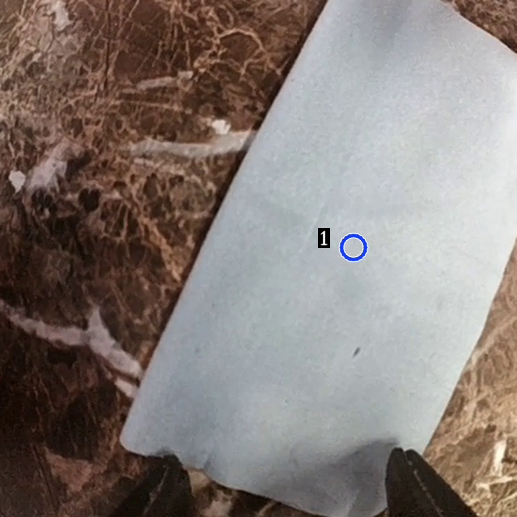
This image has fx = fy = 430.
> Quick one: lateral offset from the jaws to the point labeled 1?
1.4 cm right
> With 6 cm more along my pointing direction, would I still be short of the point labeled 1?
no
